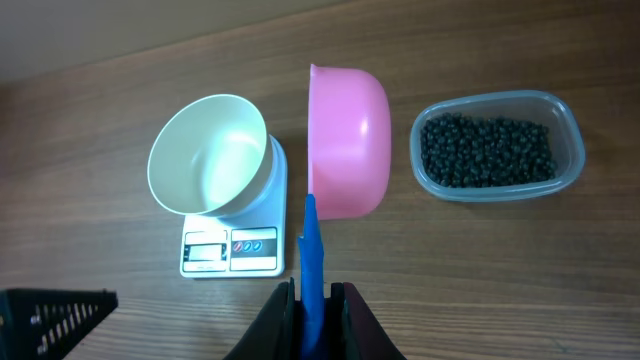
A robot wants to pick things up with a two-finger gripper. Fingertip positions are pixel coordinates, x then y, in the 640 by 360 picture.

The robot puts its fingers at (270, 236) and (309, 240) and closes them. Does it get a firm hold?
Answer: No

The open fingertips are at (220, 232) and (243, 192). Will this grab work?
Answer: No

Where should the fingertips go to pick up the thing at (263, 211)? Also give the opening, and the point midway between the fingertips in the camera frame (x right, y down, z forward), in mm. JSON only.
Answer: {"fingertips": [[239, 184], [289, 177]], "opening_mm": 66, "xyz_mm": [-64, 2, 395]}

